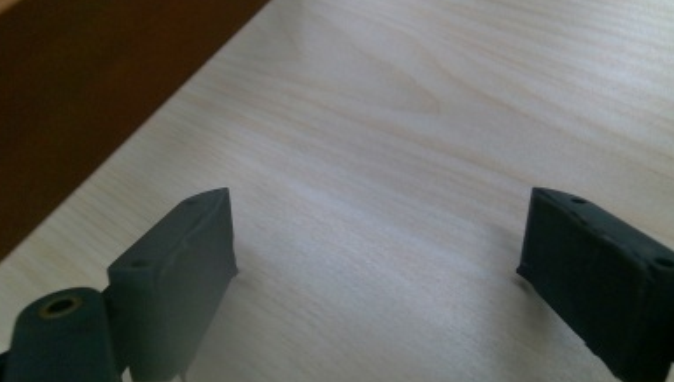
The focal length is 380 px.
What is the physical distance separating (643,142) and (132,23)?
165mm

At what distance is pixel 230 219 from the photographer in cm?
9.0

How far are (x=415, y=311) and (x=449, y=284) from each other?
0.012 meters

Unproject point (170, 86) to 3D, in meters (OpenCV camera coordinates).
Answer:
(-0.061, -0.038, 0.140)

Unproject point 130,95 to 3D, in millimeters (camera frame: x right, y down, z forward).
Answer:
(-69, -32, 127)

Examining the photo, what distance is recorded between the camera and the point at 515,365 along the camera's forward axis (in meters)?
0.095

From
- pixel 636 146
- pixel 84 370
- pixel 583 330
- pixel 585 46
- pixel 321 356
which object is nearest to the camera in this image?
pixel 84 370

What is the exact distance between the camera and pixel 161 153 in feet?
0.430

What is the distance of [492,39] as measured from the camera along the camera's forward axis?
144 millimetres

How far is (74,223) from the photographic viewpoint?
121 mm

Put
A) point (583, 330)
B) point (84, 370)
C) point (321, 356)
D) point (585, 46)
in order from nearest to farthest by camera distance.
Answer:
point (84, 370) → point (583, 330) → point (321, 356) → point (585, 46)

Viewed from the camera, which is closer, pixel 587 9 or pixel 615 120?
pixel 615 120

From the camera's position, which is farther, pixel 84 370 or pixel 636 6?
pixel 636 6

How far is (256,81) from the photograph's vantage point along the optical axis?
14.3 centimetres

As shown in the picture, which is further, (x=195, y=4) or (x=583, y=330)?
(x=195, y=4)

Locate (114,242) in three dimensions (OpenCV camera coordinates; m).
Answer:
(-0.068, 0.016, 0.117)

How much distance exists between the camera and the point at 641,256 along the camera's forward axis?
0.196ft

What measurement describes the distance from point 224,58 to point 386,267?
0.102m

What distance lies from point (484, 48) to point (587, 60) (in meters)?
0.037

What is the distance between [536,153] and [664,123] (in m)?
0.045

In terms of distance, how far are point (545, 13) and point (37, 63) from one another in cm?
17.3

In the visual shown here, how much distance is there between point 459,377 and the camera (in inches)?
3.71

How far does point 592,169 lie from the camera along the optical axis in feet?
0.384
